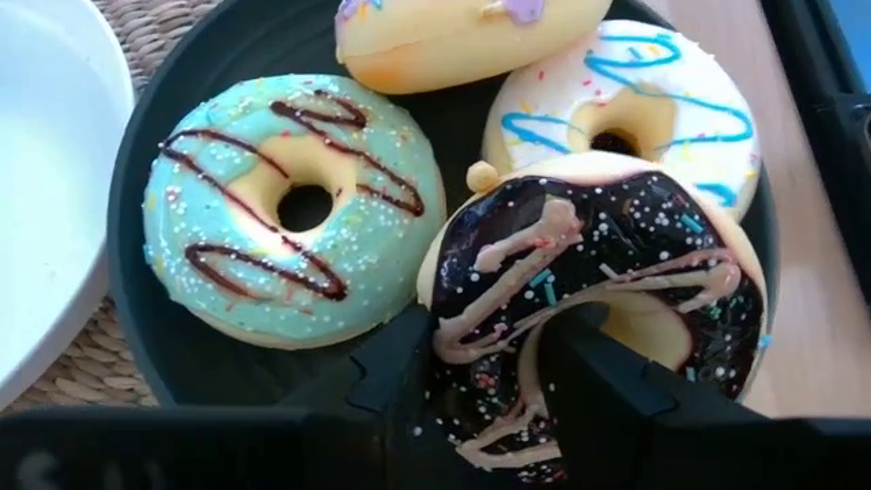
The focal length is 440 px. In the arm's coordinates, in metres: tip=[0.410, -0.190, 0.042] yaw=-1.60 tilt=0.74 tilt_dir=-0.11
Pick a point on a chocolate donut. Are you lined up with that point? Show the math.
Chocolate donut: pixel (585, 230)
Spot straight below the gripper: (480, 326)
Gap right in the picture ~ 0.014 m
Gap up in the picture ~ 0.009 m
Picture right, in the arm's axes = (cos(yaw), sin(yaw)) = (cos(-1.60), sin(-1.60)) = (-0.029, -1.000)
Picture up, in the arm's axes = (-sin(yaw), cos(yaw)) = (1.000, -0.029)
Move = gap right * picture right + gap up * picture up = 0.014 * (-0.029, -1.000) + 0.009 * (1.000, -0.029) = (0.009, -0.014) m
Goal = tip + move = (0.410, -0.190) + (0.009, -0.014) = (0.419, -0.204) m
Length of the move = sqrt(0.009**2 + (-0.014)**2) = 0.017 m
Lined up (within 0.02 m)? 0.017 < 0.02, so yes
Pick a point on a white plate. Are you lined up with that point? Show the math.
White plate: pixel (68, 97)
Spot straight below the gripper: (480, 326)
Gap right in the picture ~ -0.129 m
Gap up in the picture ~ 0.075 m
Picture right, in the arm's axes = (cos(yaw), sin(yaw)) = (cos(-1.60), sin(-1.60)) = (-0.029, -1.000)
Picture up, in the arm's axes = (-sin(yaw), cos(yaw)) = (1.000, -0.029)
Move = gap right * picture right + gap up * picture up = -0.129 * (-0.029, -1.000) + 0.075 * (1.000, -0.029) = (0.079, 0.127) m
Goal = tip + move = (0.410, -0.190) + (0.079, 0.127) = (0.489, -0.063) m
Length of the move = sqrt(0.079**2 + 0.127**2) = 0.150 m
Lined up (within 0.02 m)? 0.150 >= 0.02, so no
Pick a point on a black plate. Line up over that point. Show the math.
Black plate: pixel (261, 38)
Spot straight below the gripper: (480, 326)
Gap right in the picture ~ -0.067 m
Gap up in the picture ~ 0.091 m
Picture right, in the arm's axes = (cos(yaw), sin(yaw)) = (cos(-1.60), sin(-1.60)) = (-0.029, -1.000)
Picture up, in the arm's axes = (-sin(yaw), cos(yaw)) = (1.000, -0.029)
Move = gap right * picture right + gap up * picture up = -0.067 * (-0.029, -1.000) + 0.091 * (1.000, -0.029) = (0.093, 0.064) m
Goal = tip + move = (0.410, -0.190) + (0.093, 0.064) = (0.503, -0.126) m
Length of the move = sqrt(0.093**2 + 0.064**2) = 0.113 m
Lined up to begin with (within 0.02 m)? 0.113 >= 0.02, so no
